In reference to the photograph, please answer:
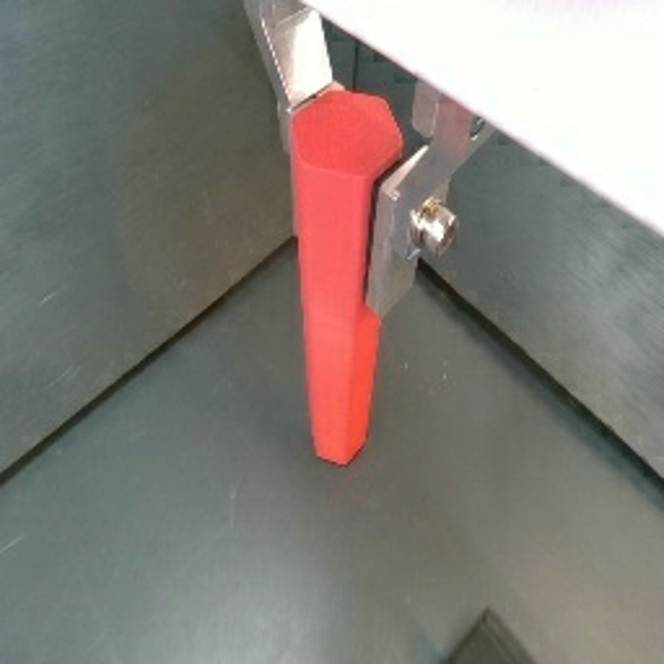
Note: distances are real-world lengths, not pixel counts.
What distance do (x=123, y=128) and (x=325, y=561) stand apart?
0.718ft

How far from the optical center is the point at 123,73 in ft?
0.78

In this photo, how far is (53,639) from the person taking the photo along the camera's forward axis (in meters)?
0.19

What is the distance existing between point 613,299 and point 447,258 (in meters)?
0.10

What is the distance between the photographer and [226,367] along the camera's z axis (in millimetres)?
261

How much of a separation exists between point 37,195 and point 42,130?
2.7 centimetres

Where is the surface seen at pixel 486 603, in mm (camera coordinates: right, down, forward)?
(81, 100, 200)

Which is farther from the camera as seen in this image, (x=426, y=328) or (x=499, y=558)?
(x=426, y=328)

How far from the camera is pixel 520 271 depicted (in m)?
0.25

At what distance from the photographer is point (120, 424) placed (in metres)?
0.24

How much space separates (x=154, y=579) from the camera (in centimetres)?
20.5

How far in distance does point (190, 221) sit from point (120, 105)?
0.06 m

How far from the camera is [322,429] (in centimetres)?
21.4

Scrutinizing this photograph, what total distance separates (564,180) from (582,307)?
0.192ft

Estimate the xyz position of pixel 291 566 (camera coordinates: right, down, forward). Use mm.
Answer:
(-17, 89, 208)

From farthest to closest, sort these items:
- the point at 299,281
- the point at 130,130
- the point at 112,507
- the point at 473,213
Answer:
the point at 299,281 > the point at 473,213 > the point at 130,130 > the point at 112,507

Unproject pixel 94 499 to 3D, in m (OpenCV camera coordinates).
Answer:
(-0.127, 0.068, 0.223)

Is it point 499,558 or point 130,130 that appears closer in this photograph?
point 499,558

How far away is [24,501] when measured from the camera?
0.22 meters

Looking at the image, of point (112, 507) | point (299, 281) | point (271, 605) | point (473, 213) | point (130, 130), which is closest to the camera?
point (271, 605)

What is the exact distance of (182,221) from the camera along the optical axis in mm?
261

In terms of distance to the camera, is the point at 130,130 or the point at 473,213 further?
the point at 473,213

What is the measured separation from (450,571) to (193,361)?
0.18 meters
